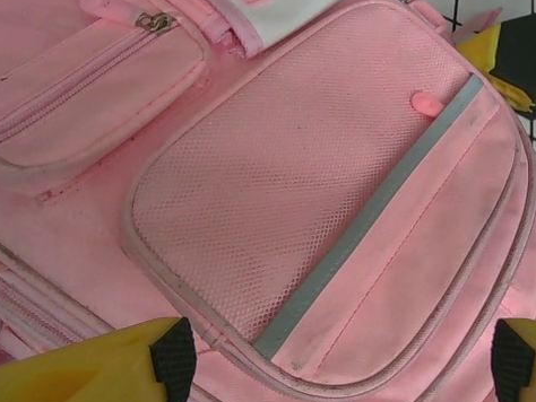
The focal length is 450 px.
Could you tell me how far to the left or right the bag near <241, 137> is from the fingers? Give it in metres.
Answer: About 0.046 metres to the left, I think.
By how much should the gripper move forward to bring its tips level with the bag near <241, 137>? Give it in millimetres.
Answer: 126 millimetres ahead.
